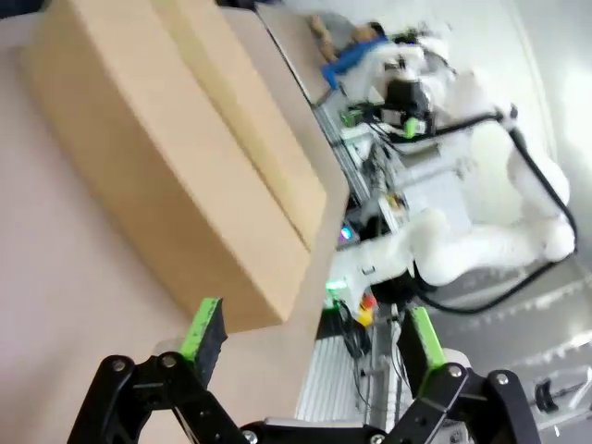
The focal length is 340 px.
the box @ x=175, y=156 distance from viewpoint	23.7 centimetres
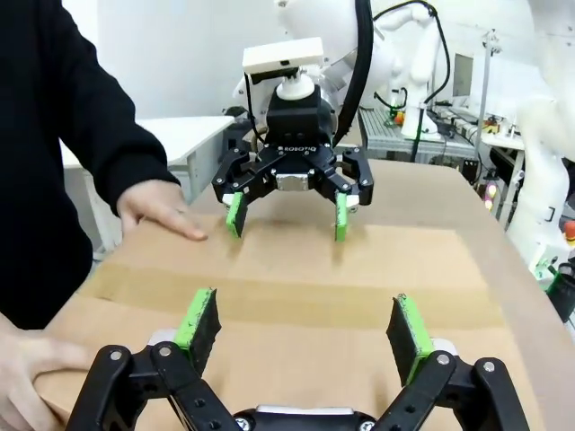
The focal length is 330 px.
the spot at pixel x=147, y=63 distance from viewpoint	187.1 centimetres
